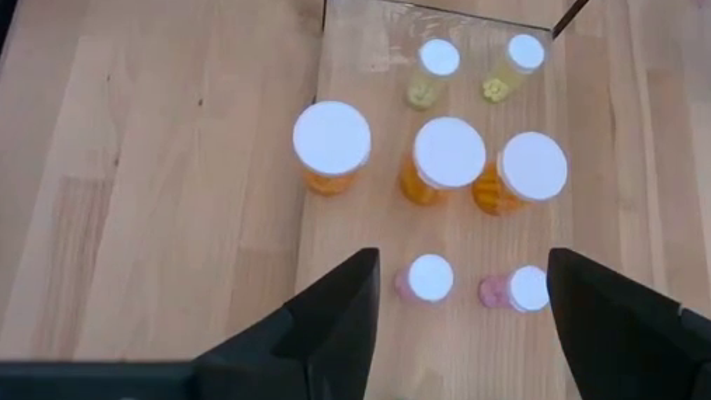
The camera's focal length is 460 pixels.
Q: Once the picture is rotated 180 degrees, which would have the smaller top-origin y pixel value, the small white-capped bottle near [422, 282] or the small pale yellow bottle near [522, 59]?
A: The small white-capped bottle.
Q: To drag a selection box from the center of the pink bottle near [513, 291] to the center of the small pale yellow bottle near [522, 59] in top-origin pixel coordinates, would the y displacement be positive or negative?
A: Negative.
